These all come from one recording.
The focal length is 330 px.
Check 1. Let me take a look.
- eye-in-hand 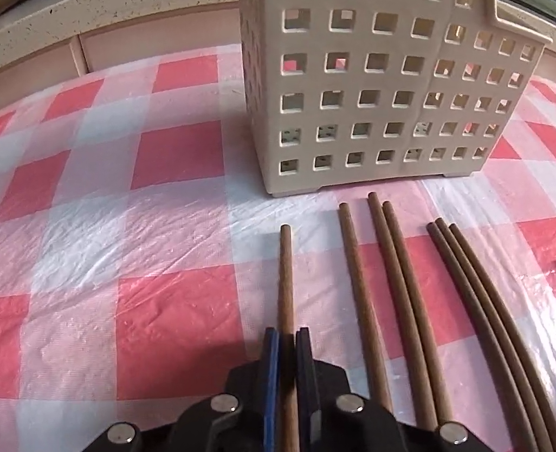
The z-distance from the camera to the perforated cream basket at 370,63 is 12.3 cm.
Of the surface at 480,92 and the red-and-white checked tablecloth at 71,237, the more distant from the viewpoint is the red-and-white checked tablecloth at 71,237.
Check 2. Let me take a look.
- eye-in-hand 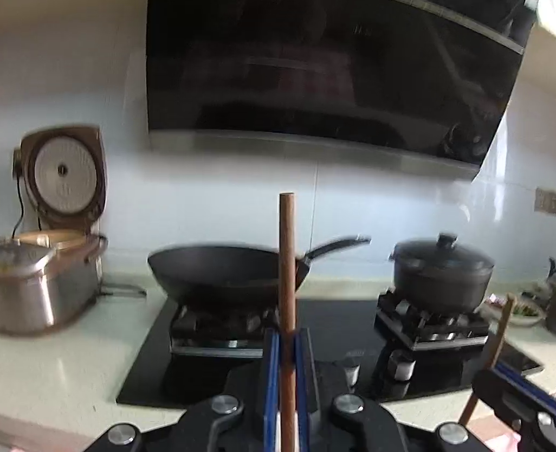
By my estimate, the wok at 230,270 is 73.3 cm from the camera.
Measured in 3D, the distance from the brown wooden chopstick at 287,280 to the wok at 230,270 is 61.8 cm.
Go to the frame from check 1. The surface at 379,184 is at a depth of 18.5 cm.
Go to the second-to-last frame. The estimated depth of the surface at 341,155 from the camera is 15.9 cm.
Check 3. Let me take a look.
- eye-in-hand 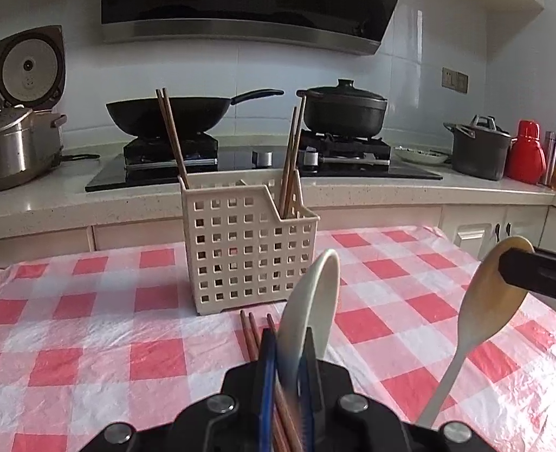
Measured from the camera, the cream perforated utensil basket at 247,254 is 36.4 cm away.
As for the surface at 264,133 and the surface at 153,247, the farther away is the surface at 264,133.
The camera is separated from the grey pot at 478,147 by 87.8 cm.
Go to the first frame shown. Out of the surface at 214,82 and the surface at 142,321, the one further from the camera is the surface at 214,82.
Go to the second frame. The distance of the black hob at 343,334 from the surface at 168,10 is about 77.8 cm.
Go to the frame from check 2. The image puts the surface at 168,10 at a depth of 56.5 cm.
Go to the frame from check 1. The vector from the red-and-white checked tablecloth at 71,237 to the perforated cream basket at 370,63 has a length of 17.3 cm.
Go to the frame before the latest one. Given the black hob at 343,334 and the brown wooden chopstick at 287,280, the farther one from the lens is the black hob.
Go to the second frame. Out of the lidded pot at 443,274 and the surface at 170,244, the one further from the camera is the surface at 170,244.
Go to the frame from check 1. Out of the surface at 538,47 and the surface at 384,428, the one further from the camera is the surface at 538,47.
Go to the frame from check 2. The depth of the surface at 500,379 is 12.3 cm.
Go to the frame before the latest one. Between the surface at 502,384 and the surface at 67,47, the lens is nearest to the surface at 502,384.
